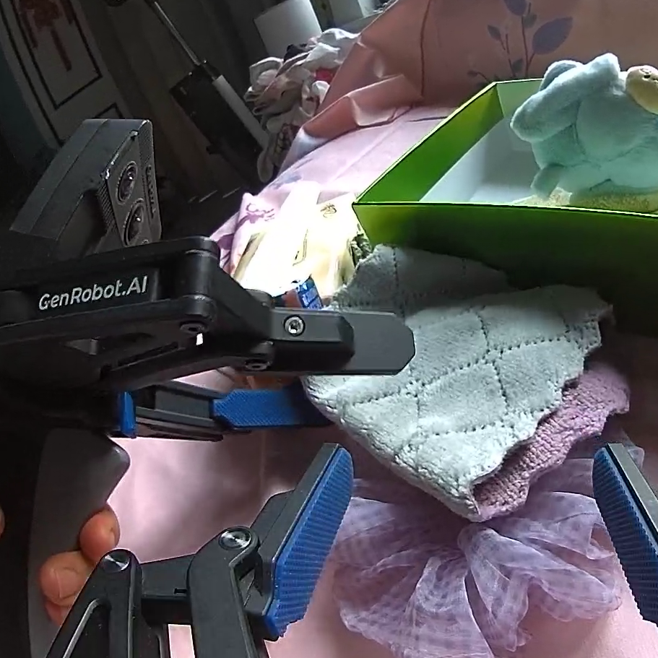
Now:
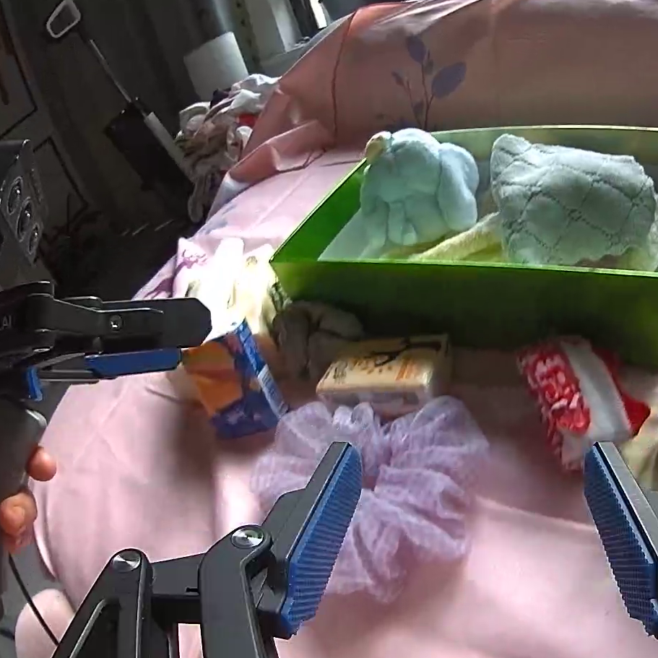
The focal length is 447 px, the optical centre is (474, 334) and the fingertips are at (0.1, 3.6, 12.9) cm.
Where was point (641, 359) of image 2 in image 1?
out of view
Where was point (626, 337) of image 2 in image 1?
out of view
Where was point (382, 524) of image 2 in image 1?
[506, 573]
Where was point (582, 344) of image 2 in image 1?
out of view
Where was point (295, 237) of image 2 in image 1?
[384, 179]
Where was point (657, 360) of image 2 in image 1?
out of view
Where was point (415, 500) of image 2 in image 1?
[553, 536]
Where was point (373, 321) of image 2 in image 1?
[487, 285]
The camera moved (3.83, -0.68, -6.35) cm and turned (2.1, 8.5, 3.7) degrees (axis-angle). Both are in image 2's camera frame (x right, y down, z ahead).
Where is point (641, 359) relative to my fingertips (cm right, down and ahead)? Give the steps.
Match in image 1: out of view, so can't triangulate
Depth by eye ≈ 24.6 cm
Right of the camera ≈ 9.7 cm
Down from the camera ≈ 1.4 cm
From the fingertips = (right, down, depth) - fingertips = (9.7, 1.4, 24.6) - (0.1, 3.6, 12.9) = (9.6, -2.2, 11.7) cm
Between the fingers? no
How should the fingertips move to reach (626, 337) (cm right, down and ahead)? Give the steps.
Match in image 1: out of view, so can't triangulate
Depth by eye ≈ 23.8 cm
Right of the camera ≈ 8.5 cm
Down from the camera ≈ 0.2 cm
From the fingertips = (right, down, depth) - fingertips = (8.5, 0.2, 23.8) - (0.1, 3.6, 12.9) = (8.4, -3.4, 10.9) cm
Between the fingers? no
